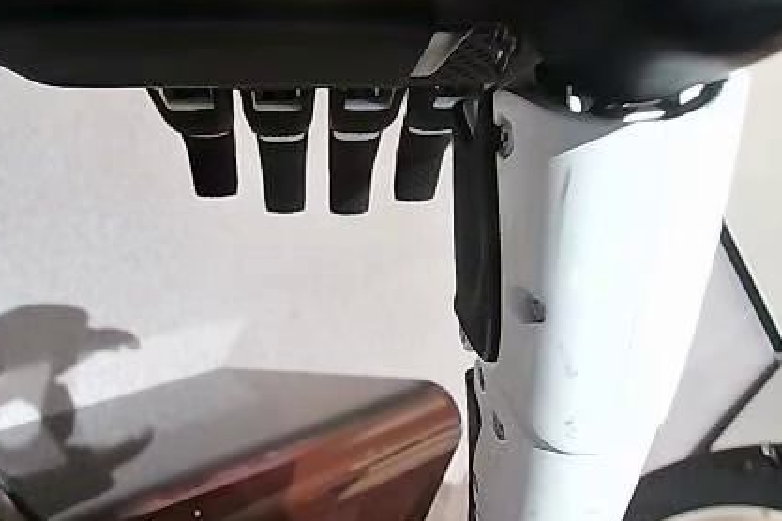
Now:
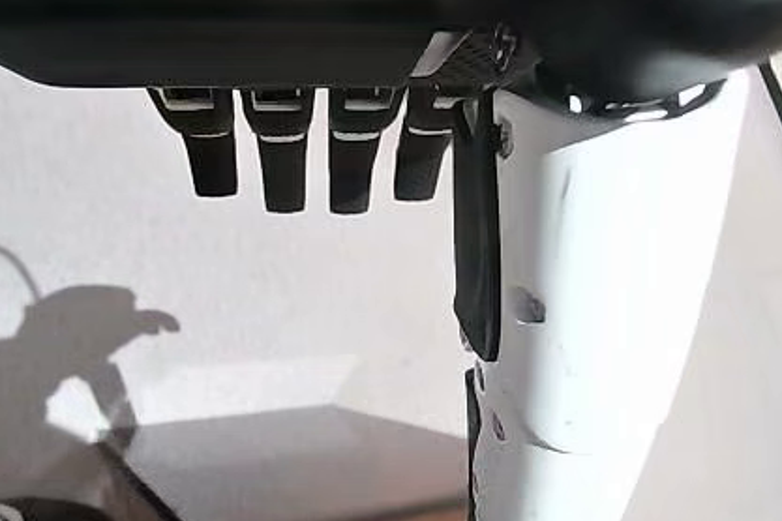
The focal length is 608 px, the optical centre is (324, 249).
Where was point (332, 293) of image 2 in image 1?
[209, 258]
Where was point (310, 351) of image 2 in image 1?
[193, 319]
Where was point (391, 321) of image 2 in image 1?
[273, 277]
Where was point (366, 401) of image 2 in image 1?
[258, 359]
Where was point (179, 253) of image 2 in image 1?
[35, 241]
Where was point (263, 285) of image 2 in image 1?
[134, 261]
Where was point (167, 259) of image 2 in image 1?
[23, 249]
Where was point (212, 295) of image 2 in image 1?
[80, 279]
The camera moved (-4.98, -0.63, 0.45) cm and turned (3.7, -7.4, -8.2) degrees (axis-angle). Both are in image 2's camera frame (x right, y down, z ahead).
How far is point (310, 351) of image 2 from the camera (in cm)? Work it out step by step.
Match in image 1: (193, 319)
Lens distortion: small
With the camera's turn undone = (193, 319) rotated by (-3.7, 7.4, 8.2) degrees = (261, 344)
Disparity in x = 261 - 310 = -49 px
Pixels from centre = 261 - 324 = -63 px
Depth = (focal length × move right - pixels from centre × move ahead) / disparity = (608 × (-4.98) - (-63) × 0.45) / (-49) = (-3027.84 - (-28.35)) / (-49) = -2999.49 / (-49) = 61.2 cm
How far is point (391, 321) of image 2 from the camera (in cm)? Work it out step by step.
Match in image 1: (273, 277)
Lens distortion: small
With the camera's turn undone = (273, 277) rotated by (-3.7, 7.4, 8.2) degrees = (345, 314)
Disparity in x = 345 - 391 = -46 px
Pixels from centre = 345 - 324 = 21 px
Depth = (focal length × move right - pixels from centre × move ahead) / disparity = (608 × (-4.98) - 21 × 0.45) / (-46) = (-3027.84 - 9.45) / (-46) = -3037.29 / (-46) = 66.0 cm
